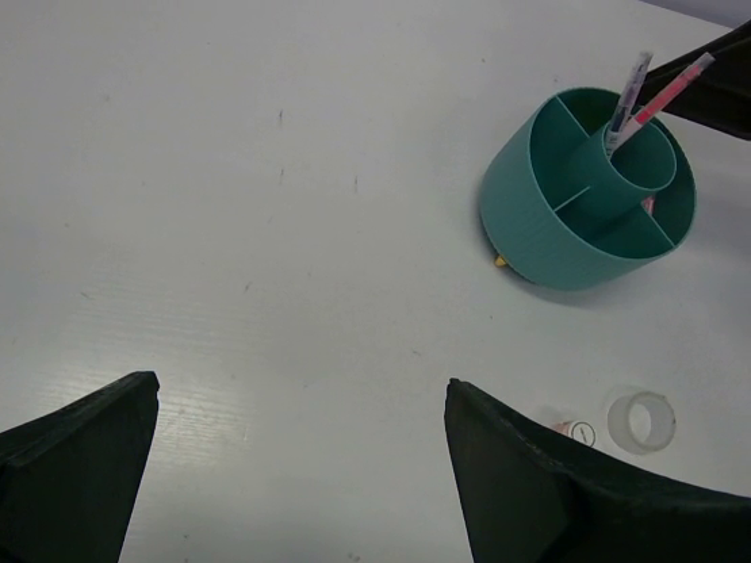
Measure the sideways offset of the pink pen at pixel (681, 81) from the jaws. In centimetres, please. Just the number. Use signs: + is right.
+24.5

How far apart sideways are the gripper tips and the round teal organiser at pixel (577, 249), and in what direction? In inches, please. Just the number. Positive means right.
+7.5

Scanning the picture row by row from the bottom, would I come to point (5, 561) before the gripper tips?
yes

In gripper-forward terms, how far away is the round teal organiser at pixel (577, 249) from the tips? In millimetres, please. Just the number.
207

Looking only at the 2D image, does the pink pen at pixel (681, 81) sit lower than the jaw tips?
no

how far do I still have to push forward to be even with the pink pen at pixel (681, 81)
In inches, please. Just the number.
10.6

